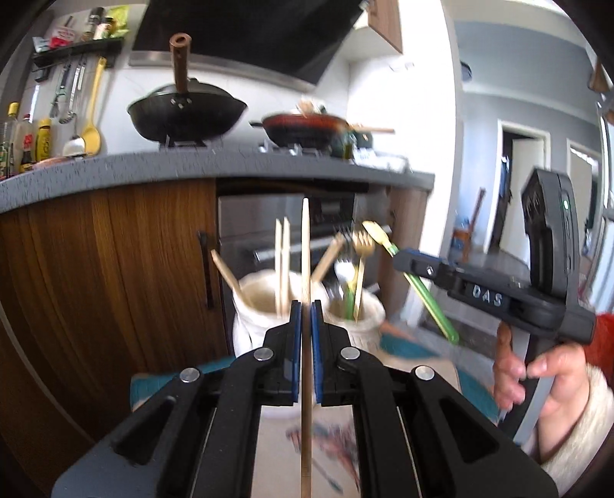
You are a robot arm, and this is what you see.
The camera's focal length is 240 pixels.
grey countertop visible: Yes.
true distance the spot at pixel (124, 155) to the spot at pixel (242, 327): 27.4 cm.
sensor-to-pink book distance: No pink book visible.
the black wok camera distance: 43.0 cm.
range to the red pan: 70.1 cm.
